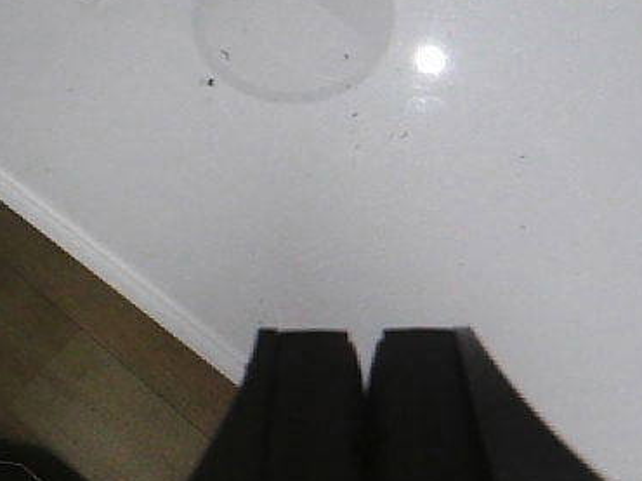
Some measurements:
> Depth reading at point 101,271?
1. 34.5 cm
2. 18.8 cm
1
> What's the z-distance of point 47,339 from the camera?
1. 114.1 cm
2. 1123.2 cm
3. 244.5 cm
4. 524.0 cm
1
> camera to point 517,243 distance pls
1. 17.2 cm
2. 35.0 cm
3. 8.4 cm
2
